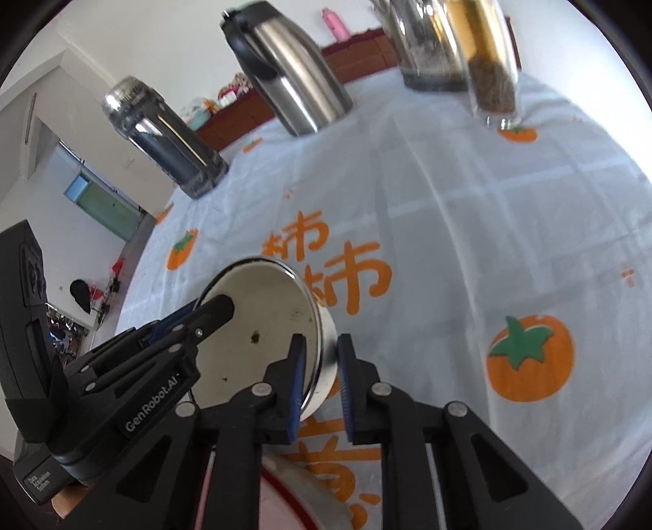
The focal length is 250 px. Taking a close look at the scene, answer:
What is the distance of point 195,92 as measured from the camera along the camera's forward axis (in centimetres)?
184.4

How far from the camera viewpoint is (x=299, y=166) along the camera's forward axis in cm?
32.1

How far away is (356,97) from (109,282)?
17.825 feet

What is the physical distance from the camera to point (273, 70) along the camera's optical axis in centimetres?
24.7

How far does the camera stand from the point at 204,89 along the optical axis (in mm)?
1834

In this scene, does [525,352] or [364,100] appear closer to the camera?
[525,352]

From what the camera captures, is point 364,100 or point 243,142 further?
point 243,142

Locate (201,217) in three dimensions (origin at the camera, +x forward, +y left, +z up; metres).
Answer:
(0.420, 0.220, 0.116)

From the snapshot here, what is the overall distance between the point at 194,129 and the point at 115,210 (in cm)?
433.5

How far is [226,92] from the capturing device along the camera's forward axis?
5.758ft

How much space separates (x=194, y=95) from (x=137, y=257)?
2.975 metres

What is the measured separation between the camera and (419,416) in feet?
0.210

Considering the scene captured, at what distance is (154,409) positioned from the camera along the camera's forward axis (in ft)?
0.220

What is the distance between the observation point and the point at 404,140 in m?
0.242

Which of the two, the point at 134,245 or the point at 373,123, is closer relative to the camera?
the point at 373,123

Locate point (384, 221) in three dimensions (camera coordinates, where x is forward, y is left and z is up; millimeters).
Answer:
(203, -55, 49)

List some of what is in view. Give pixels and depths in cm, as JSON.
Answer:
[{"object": "red-rimmed plate", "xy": [310, 489], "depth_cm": 11.8}, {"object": "bowl", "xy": [265, 310], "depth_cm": 16.7}]

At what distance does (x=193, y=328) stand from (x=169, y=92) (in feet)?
10.076
